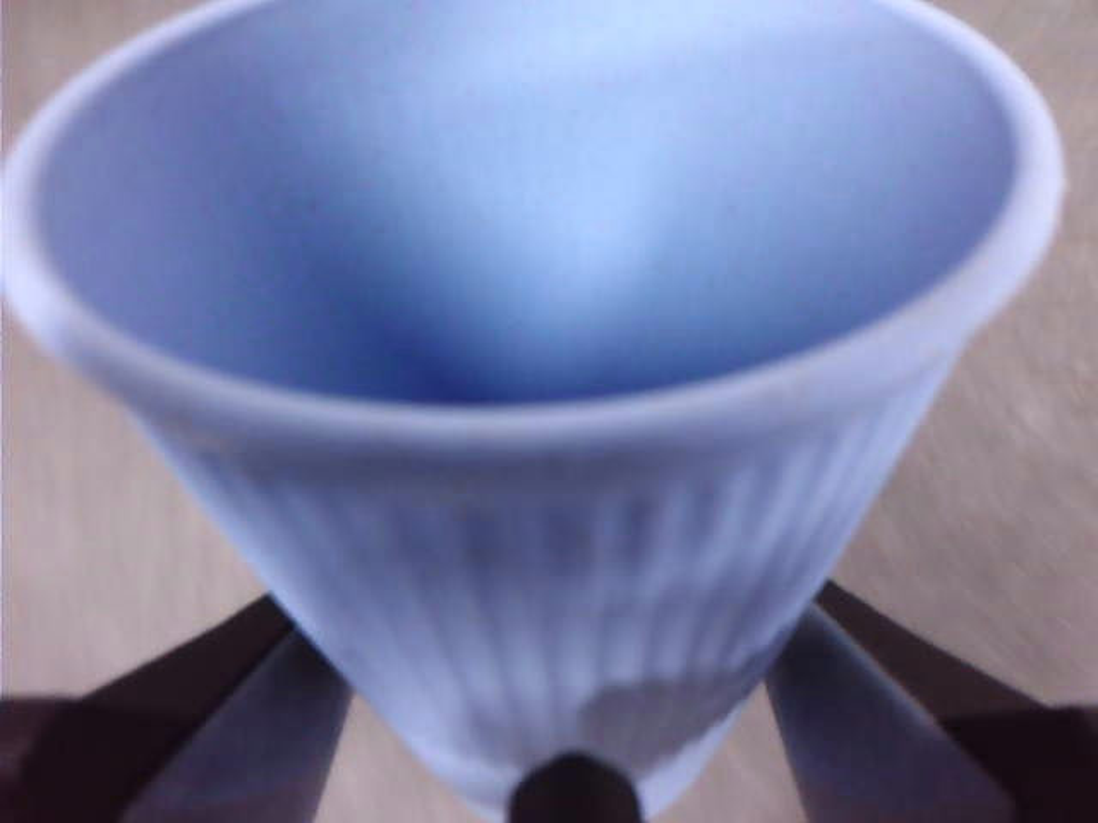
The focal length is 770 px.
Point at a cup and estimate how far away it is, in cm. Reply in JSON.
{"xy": [539, 326], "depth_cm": 12.2}
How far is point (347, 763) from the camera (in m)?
0.17
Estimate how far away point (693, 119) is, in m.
0.10
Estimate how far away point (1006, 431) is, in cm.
21.8
